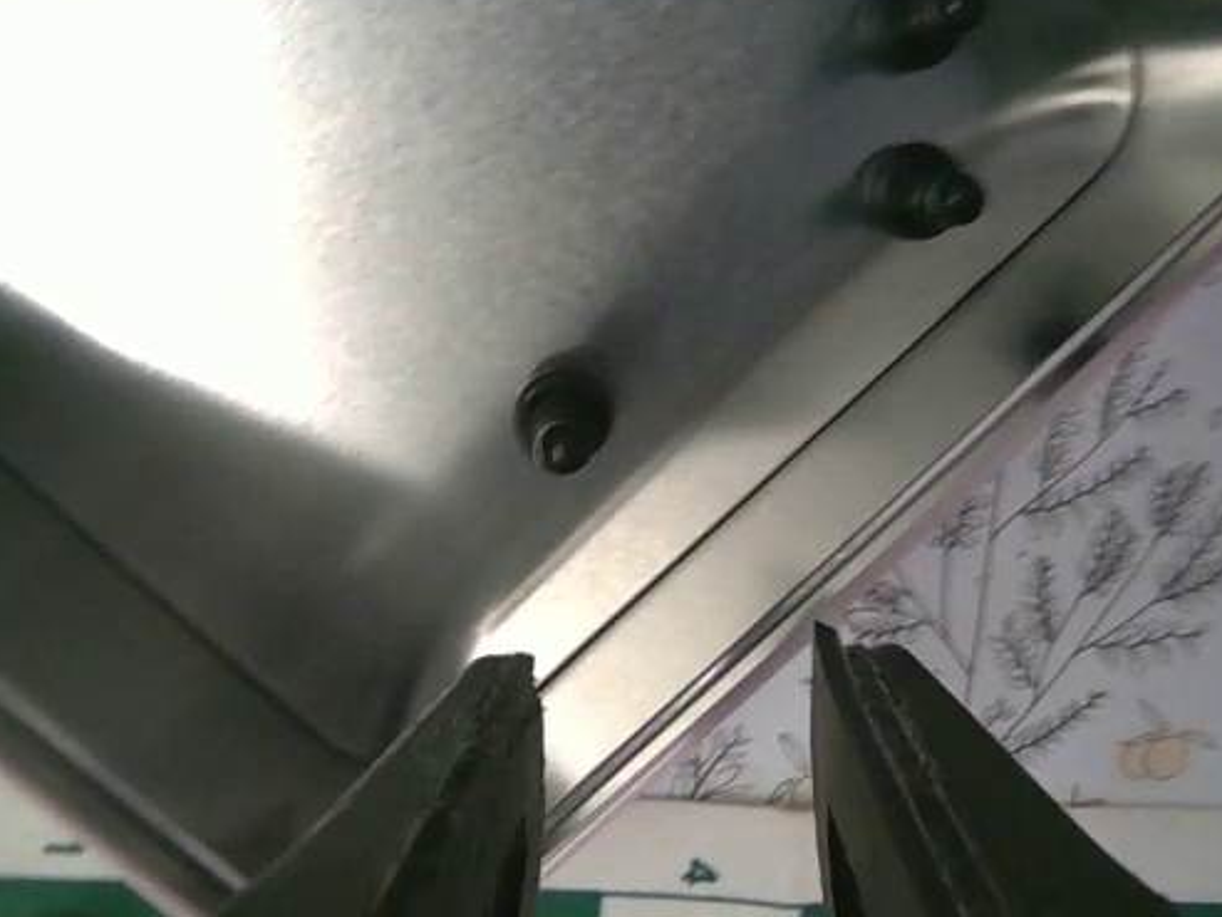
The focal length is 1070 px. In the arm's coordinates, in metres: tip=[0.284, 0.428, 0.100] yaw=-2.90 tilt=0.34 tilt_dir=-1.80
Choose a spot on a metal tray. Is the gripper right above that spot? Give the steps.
Metal tray: pixel (261, 80)
Going straight down, the gripper lands at: (626, 461)
Error right in the image ≈ -0.056 m
Error up in the image ≈ 0.063 m
Image right, in the arm's axes = (cos(yaw), sin(yaw)) = (cos(-2.90), sin(-2.90)) = (-0.971, -0.239)
Image up, in the arm's axes = (-sin(yaw), cos(yaw)) = (0.239, -0.971)
Move = error right · image right + error up · image up = -0.056 · (-0.971, -0.239) + 0.063 · (0.239, -0.971) = (0.069, -0.048) m
New position = tip + move = (0.284, 0.428) + (0.069, -0.048) = (0.353, 0.380) m
Distance to move = √(0.069² + (-0.048)²) = 0.084 m
Lined up (within 0.02 m)? 0.084 ≥ 0.02, so no
